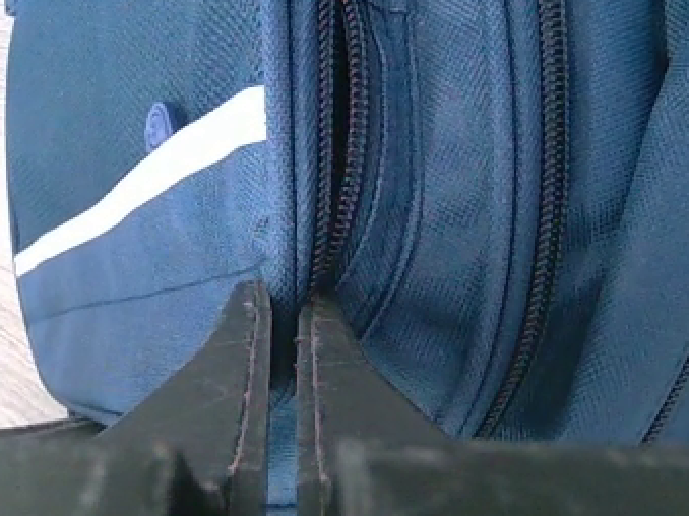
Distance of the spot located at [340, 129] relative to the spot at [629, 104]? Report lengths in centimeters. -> 5.6 centimeters
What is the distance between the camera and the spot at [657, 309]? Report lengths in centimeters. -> 15.7 centimeters
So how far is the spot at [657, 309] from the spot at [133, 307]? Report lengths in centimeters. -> 12.7 centimeters
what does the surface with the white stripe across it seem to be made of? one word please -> fabric
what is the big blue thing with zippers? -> it's a blue fabric bag, probably a backpack.
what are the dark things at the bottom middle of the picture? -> they're the two dark fingers of the gripper.
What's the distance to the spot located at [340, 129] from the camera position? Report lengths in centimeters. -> 14.1 centimeters
